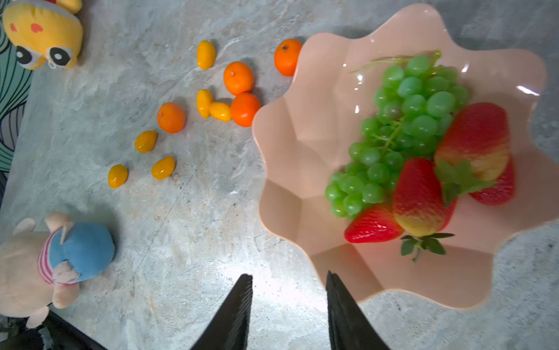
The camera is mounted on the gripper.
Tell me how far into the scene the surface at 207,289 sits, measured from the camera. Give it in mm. 284 mm.
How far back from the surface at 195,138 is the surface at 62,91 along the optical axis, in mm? 105 mm.
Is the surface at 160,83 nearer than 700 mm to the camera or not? Yes.
